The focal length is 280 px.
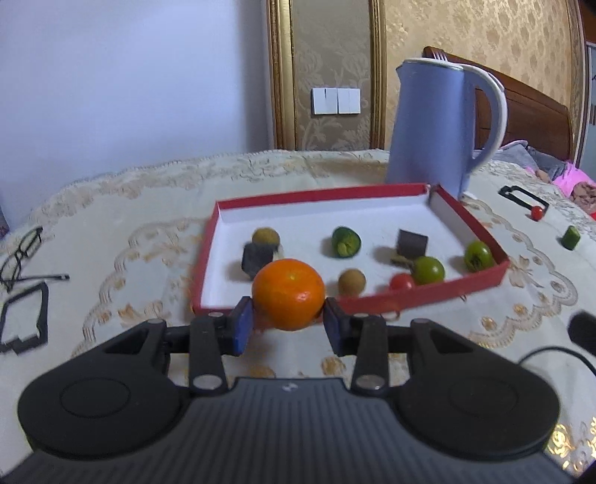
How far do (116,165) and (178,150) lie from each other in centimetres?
24.0

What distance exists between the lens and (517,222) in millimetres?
353

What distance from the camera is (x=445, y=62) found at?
307mm

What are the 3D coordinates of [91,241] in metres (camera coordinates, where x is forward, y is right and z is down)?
(0.350, -0.307, 0.009)

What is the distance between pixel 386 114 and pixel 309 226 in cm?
76.7

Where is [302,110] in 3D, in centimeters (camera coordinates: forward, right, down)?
(83.7, 4.0, -40.4)

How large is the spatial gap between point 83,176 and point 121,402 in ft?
3.496

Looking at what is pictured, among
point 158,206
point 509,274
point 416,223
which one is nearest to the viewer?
point 509,274

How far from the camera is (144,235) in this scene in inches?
14.00

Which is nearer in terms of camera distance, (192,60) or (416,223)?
(416,223)

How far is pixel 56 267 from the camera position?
0.295m

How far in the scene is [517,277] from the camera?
0.820 ft

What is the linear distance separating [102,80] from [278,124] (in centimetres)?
63.8

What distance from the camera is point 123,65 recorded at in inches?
26.11

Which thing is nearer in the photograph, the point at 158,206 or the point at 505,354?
the point at 505,354

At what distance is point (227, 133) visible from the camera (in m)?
0.893

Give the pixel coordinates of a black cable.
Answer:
[545, 349]

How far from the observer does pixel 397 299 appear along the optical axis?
0.218 metres

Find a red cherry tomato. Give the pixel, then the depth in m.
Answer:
(401, 281), 0.233 m

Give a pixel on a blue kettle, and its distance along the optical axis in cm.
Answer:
(440,123), 34.9 cm
